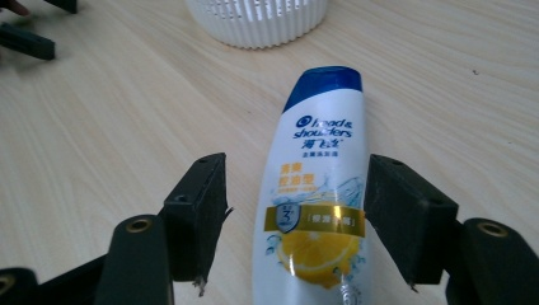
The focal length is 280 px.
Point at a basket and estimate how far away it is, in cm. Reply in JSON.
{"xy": [257, 22], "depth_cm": 22.1}
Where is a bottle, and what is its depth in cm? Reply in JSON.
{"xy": [318, 191], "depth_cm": 14.0}
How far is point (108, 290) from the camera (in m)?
0.05
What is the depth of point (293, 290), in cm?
12.3
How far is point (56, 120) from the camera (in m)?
0.24
